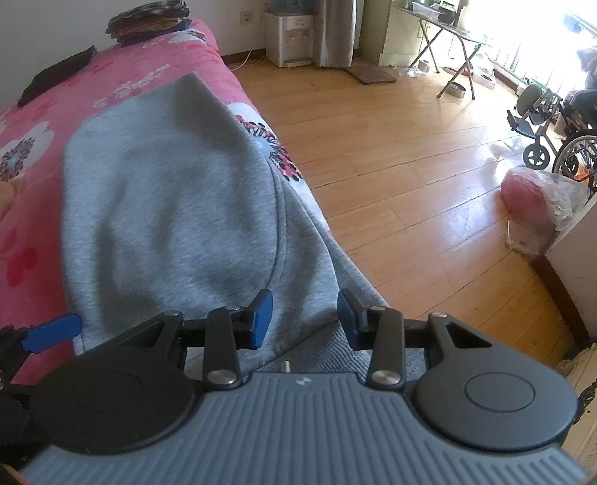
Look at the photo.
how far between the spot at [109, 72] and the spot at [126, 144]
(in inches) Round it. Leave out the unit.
18
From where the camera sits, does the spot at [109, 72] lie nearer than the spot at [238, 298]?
no
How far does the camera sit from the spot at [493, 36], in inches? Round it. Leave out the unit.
60
